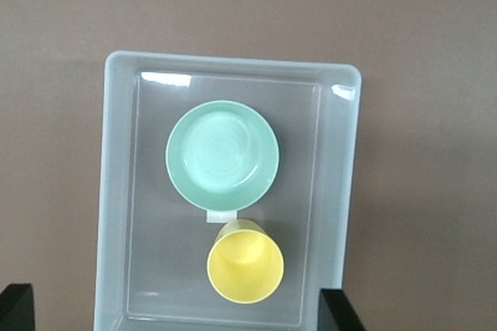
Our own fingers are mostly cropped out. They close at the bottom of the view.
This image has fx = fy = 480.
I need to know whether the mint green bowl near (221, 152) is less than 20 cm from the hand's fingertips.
No
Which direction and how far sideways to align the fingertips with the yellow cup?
Right: 5.3 cm
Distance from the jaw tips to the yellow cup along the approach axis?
About 36.1 cm
